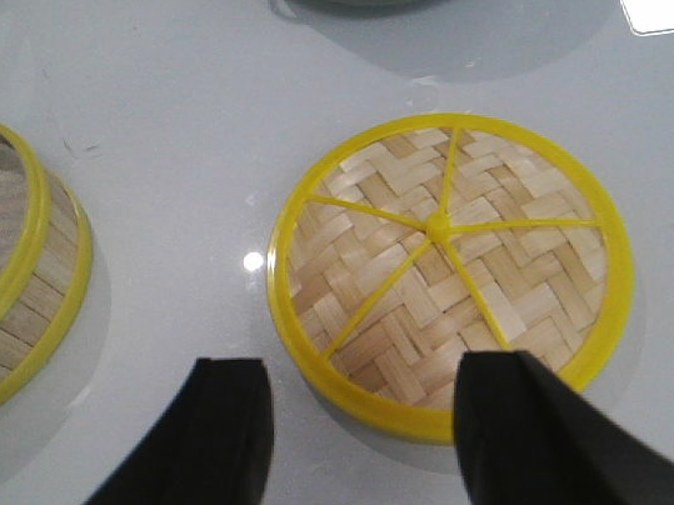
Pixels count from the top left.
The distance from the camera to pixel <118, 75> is fifty-three centimetres.
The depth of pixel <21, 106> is fifty-three centimetres.
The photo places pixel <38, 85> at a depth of fifty-four centimetres.
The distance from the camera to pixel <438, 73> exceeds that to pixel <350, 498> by fourteen centimetres.
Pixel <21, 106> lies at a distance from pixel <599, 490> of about fifty-seven centimetres.
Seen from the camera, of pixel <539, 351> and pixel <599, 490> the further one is pixel <539, 351>.
